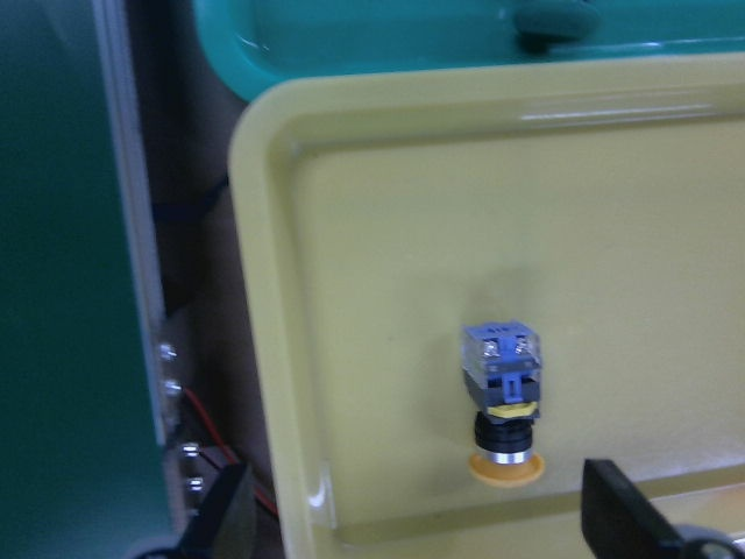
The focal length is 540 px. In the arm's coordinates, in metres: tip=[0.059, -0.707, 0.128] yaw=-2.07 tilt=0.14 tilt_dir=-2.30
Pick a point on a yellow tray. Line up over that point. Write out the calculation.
Yellow tray: pixel (565, 198)
Going straight down, the gripper lands at: (367, 365)
Gap right in the picture ≈ 0.103 m
Gap up in the picture ≈ 0.083 m
Picture right, in the arm's axes = (cos(yaw), sin(yaw)) = (cos(-2.07), sin(-2.07)) = (-0.479, -0.878)
Picture up, in the arm's axes = (-sin(yaw), cos(yaw)) = (0.878, -0.479)
Move = gap right × picture right + gap up × picture up = 0.103 × (-0.479, -0.878) + 0.083 × (0.878, -0.479) = (0.024, -0.130) m
Target = tip + move = (0.059, -0.707) + (0.024, -0.130) = (0.083, -0.837) m
Distance to move = √(0.024² + (-0.130)²) = 0.132 m
Lined up to begin with (within 0.02 m)? 0.132 ≥ 0.02, so no
